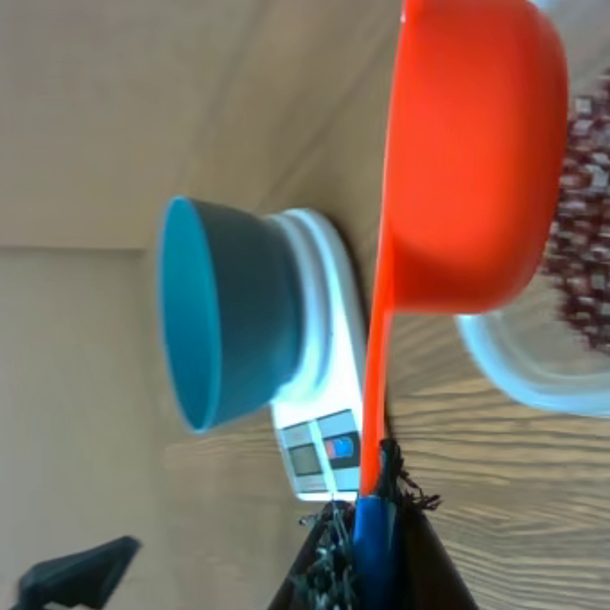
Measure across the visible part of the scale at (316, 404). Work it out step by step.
Real span ≈ 21.8 cm
Edge pixels: (316, 499), (319, 214)
Apparent span = √((319 - 316)² + (499 - 214)²) = 285 px
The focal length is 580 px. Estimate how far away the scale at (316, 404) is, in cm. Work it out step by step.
Distance from the camera = focal length × real span / apparent span = 580 × 21.8 / 285 = 44.4 cm
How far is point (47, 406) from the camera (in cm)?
101.2
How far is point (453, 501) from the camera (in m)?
0.33
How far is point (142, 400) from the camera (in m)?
1.10
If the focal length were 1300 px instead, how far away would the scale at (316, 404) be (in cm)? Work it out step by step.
Distance from the camera = focal length × real span / apparent span = 1300 × 21.8 / 285 = 99.4 cm
